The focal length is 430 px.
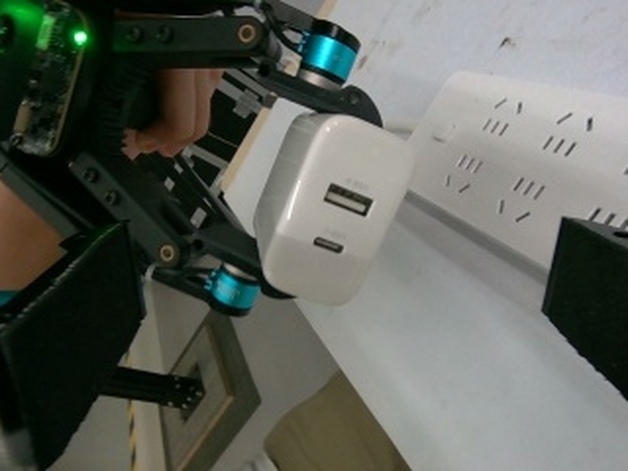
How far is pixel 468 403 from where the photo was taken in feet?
0.759

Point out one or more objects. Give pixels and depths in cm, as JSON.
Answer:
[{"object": "power strip", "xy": [574, 148], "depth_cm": 21.1}]

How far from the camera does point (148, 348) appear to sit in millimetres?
2391

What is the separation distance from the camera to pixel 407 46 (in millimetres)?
394

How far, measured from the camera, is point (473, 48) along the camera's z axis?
1.079ft

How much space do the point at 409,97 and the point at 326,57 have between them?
0.264 metres

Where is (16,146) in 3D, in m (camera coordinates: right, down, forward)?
(-0.098, -0.029, 0.136)

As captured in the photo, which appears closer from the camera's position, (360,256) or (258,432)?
(360,256)

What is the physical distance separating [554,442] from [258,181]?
39.9 cm

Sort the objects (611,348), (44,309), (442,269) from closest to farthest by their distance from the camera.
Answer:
(44,309) < (611,348) < (442,269)

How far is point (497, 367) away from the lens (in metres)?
0.227

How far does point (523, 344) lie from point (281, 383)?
1.260 meters

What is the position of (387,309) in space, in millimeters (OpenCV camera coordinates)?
(51, 51, 297)

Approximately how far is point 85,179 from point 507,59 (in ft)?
0.939

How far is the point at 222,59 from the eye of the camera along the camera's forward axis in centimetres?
13.3

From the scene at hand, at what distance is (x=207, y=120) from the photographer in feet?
0.666

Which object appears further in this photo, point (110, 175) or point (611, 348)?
point (110, 175)

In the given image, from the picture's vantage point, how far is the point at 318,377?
50.10 inches
